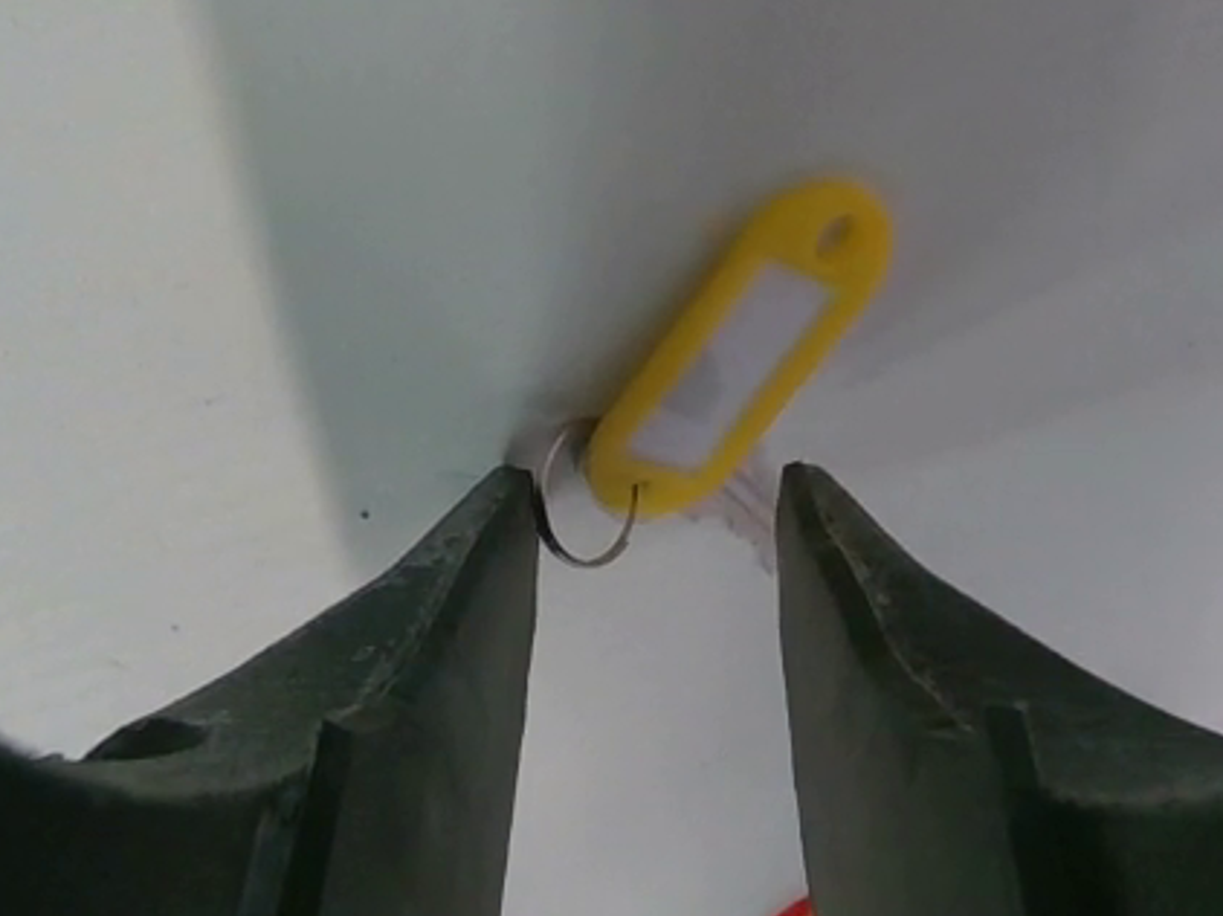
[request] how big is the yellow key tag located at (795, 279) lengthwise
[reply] 50mm
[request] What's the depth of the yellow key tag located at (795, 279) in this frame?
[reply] 143mm
